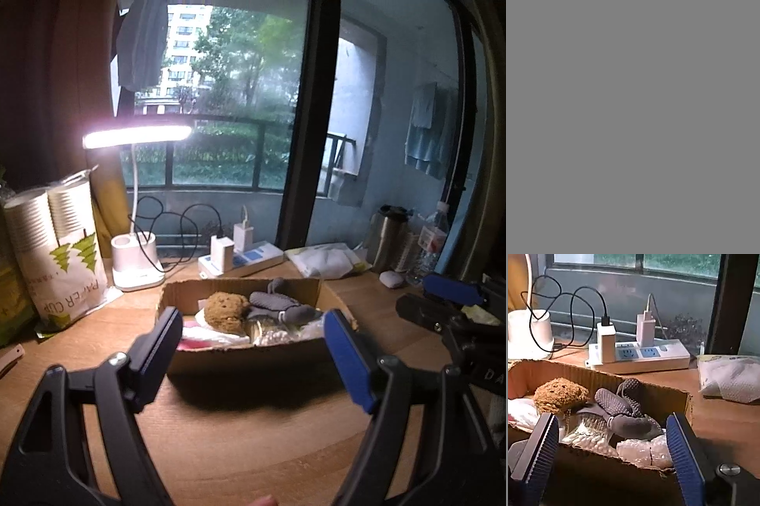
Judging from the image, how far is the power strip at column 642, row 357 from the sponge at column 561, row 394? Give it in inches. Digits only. 7.9
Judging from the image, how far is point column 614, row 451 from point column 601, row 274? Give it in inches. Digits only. 17.4
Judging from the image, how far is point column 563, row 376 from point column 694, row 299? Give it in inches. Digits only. 15.0
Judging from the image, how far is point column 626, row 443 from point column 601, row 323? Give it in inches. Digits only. 9.7
